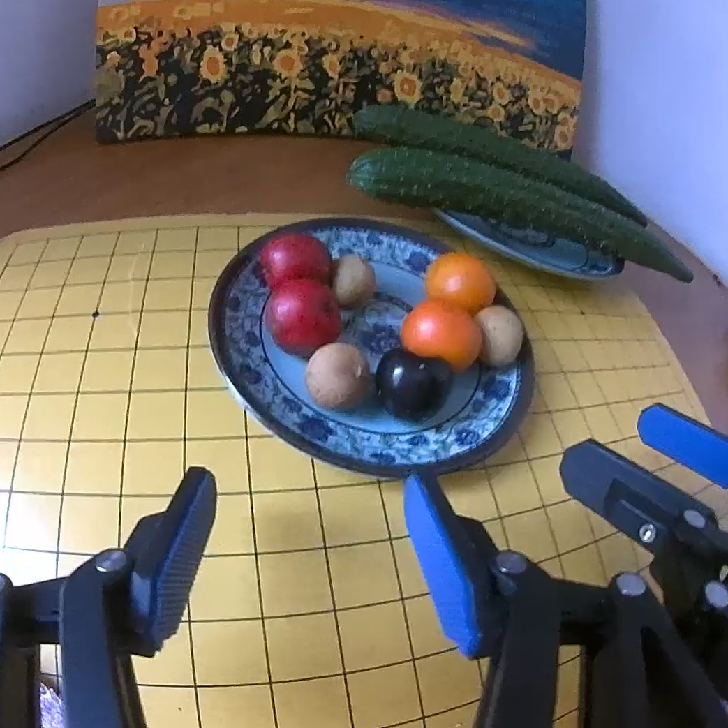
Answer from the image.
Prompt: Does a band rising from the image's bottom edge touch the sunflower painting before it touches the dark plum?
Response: No

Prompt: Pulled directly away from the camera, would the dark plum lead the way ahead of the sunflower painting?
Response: No

